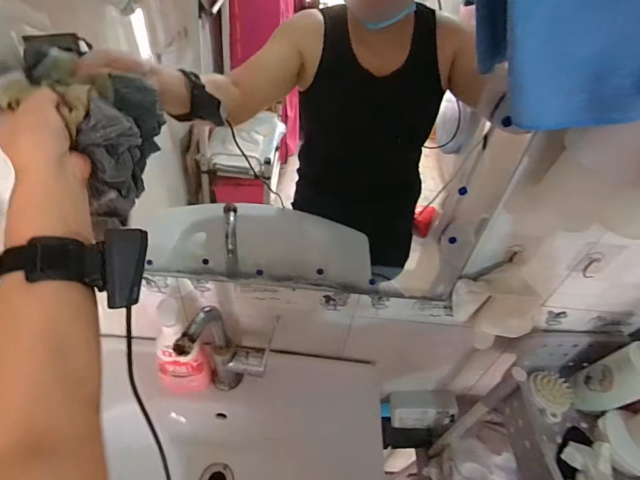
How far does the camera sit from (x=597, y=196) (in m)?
0.396

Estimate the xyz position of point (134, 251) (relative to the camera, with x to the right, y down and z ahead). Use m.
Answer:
(-0.166, 0.010, 0.328)

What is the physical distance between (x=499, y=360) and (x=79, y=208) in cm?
74.0

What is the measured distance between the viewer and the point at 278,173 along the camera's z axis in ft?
7.499

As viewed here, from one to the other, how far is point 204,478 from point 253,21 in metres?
1.734

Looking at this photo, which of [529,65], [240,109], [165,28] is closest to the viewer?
[529,65]

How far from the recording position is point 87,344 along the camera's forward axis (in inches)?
11.73

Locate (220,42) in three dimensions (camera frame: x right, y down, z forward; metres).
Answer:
(-0.472, -0.931, 1.745)

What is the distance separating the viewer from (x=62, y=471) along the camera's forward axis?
0.788ft

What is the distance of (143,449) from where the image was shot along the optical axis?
63.6 cm

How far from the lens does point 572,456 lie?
0.547 m

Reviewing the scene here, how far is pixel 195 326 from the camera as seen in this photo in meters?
0.485

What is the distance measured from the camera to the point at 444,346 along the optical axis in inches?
29.21

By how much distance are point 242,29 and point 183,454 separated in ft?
5.498

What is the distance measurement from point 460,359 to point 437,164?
1.797 ft

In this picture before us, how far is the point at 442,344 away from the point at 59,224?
2.199ft

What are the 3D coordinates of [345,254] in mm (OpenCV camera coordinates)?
(68, 39, 987)

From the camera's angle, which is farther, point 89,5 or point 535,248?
point 89,5

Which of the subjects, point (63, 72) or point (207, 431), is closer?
point (63, 72)

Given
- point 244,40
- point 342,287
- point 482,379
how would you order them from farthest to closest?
point 244,40
point 482,379
point 342,287

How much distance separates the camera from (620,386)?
1.883 feet

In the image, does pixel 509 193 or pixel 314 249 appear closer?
pixel 509 193

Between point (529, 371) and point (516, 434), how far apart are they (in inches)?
5.78
